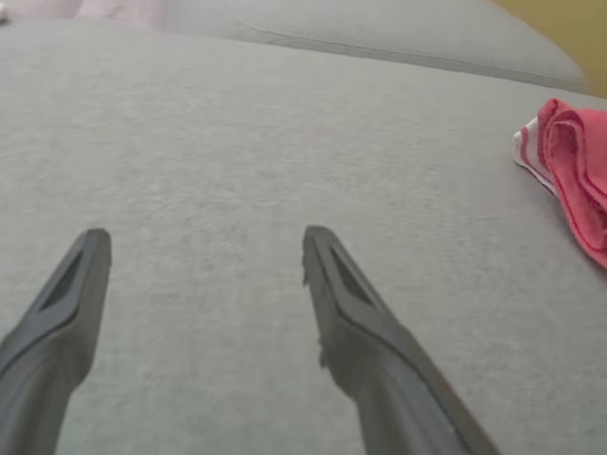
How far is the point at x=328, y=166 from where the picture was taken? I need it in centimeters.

26.2 cm.

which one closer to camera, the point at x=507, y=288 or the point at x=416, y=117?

The point at x=507, y=288.

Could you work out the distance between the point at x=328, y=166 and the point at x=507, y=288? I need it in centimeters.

9.9 cm.

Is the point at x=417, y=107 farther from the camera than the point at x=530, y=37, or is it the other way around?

The point at x=530, y=37.

